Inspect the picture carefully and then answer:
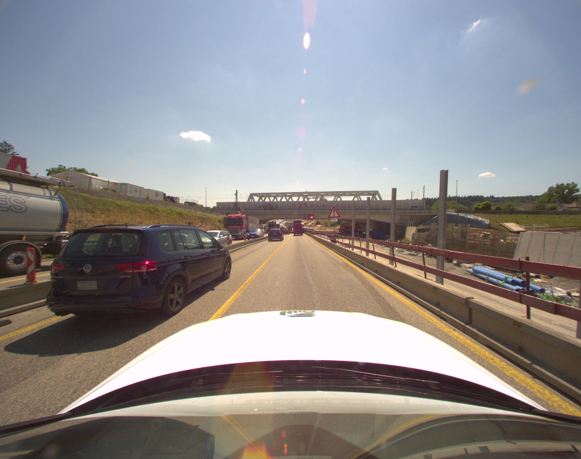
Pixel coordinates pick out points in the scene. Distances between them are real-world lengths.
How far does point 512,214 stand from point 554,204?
134 ft

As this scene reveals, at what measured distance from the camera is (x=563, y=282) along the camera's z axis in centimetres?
1689

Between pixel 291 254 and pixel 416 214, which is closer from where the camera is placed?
pixel 291 254

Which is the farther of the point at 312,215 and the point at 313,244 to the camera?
the point at 312,215

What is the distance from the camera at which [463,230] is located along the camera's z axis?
3836 cm

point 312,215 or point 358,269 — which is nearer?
point 358,269

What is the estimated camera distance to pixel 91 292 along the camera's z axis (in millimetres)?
2638

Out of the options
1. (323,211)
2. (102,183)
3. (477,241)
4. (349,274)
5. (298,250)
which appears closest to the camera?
(349,274)

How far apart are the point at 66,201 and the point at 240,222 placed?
79.4ft

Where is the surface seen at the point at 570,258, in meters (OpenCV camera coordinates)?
(27.71, 3.00, 21.87)

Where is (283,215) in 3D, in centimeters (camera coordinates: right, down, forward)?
(-377, -417, 7186)

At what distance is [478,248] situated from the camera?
3704 centimetres

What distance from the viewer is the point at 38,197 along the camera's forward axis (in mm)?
8117

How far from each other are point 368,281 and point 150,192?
58617mm

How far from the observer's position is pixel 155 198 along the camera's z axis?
53.1 meters

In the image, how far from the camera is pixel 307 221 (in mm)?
67655

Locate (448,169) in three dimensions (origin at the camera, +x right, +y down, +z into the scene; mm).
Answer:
(6924, -2574, 9751)

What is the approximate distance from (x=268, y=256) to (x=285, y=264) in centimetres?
322

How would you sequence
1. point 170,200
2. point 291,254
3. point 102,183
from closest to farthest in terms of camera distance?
1. point 291,254
2. point 102,183
3. point 170,200

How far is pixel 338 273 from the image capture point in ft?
24.1

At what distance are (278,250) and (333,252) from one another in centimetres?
423

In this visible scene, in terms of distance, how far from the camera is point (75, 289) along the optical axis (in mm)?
2604

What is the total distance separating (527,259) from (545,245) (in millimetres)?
32367
